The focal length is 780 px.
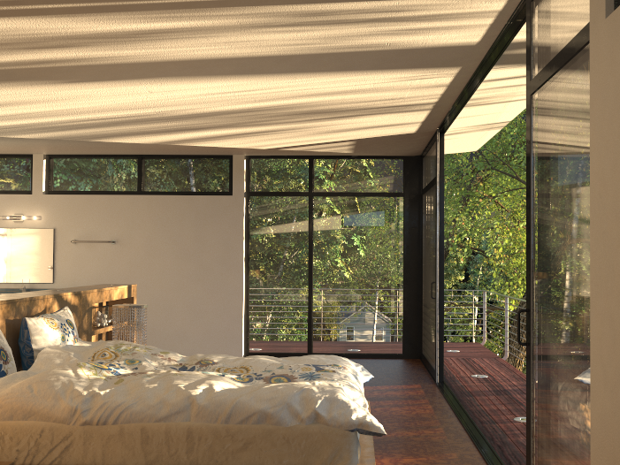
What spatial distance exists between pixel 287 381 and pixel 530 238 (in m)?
1.48

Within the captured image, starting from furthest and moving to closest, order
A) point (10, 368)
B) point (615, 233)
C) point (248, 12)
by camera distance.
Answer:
point (10, 368), point (248, 12), point (615, 233)

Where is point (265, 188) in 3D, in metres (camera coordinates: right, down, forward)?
(-0.54, -0.54, 9.66)

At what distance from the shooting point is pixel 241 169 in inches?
377

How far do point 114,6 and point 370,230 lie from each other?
671cm

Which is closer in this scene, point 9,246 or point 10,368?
point 10,368

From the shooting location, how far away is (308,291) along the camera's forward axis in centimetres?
960

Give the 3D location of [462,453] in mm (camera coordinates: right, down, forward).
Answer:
(955, 1393, 4867)

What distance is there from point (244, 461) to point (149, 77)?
2.05 meters

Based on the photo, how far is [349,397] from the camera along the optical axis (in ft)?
12.7

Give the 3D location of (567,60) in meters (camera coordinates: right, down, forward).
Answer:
(0.98, -0.65, 2.93)

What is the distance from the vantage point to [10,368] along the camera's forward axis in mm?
4107

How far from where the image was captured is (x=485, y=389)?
7225 mm

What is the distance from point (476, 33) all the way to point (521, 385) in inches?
167

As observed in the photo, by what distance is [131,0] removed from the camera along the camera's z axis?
3049 mm

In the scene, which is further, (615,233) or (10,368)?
(10,368)

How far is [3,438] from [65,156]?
6634 millimetres

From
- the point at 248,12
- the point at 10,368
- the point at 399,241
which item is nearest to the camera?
the point at 248,12

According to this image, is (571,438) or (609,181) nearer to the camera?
(609,181)

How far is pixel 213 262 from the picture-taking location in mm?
9563

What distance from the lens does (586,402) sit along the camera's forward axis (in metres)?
2.67

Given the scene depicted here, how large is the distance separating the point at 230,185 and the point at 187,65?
5597 millimetres

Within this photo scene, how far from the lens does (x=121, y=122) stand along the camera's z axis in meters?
5.24
